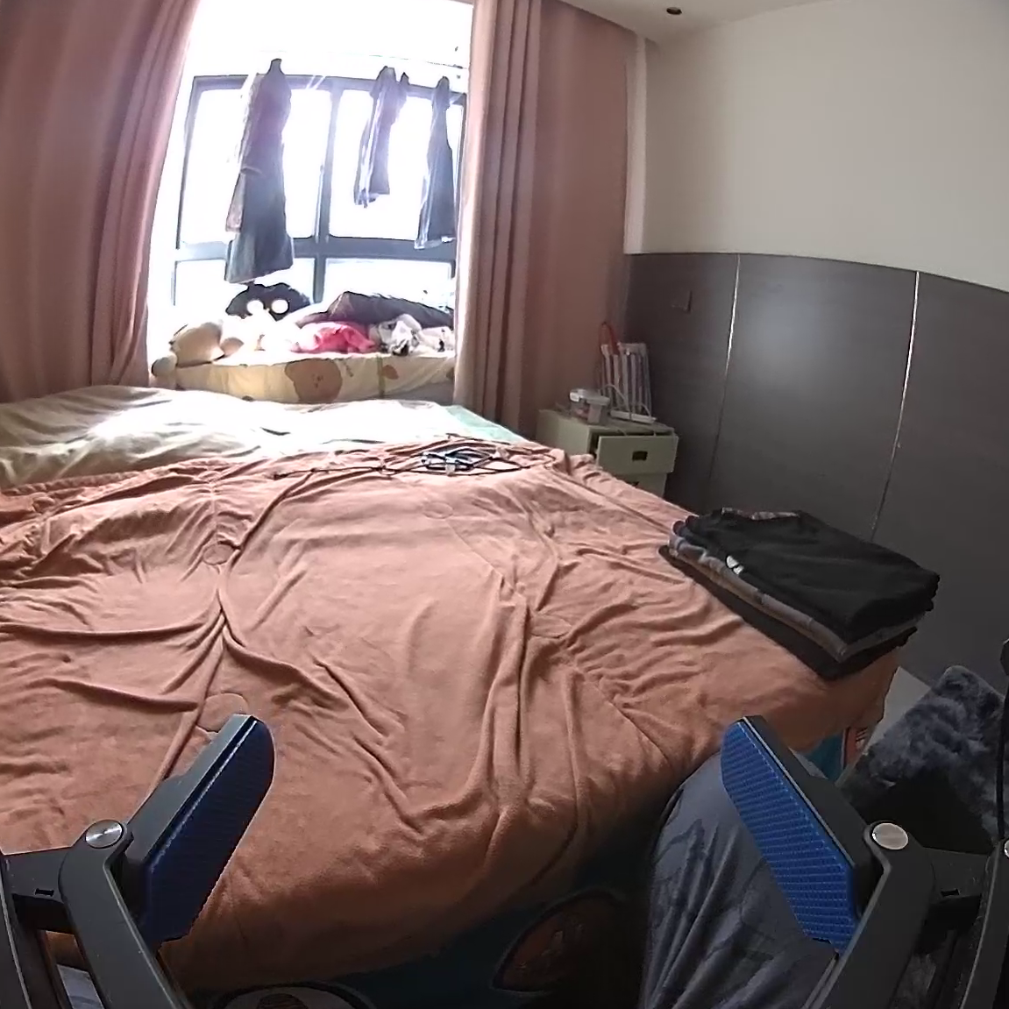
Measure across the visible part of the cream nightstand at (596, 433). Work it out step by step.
True size ≈ 53.8 cm
Endpoints: (541, 411), (673, 465)
Apparent size = sqrt((673 - 541)^2 + (465 - 411)^2) = 143 px
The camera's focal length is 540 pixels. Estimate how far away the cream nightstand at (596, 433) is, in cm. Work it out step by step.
Distance = focal length * true size / apparent size = 540 * 53.8 / 143 = 203.2 cm
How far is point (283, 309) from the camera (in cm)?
200.8
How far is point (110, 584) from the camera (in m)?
0.604
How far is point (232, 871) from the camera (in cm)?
27.2
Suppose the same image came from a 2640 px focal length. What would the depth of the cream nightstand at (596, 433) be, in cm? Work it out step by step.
Distance = focal length * true size / apparent size = 2640 * 53.8 / 143 = 993.2 cm
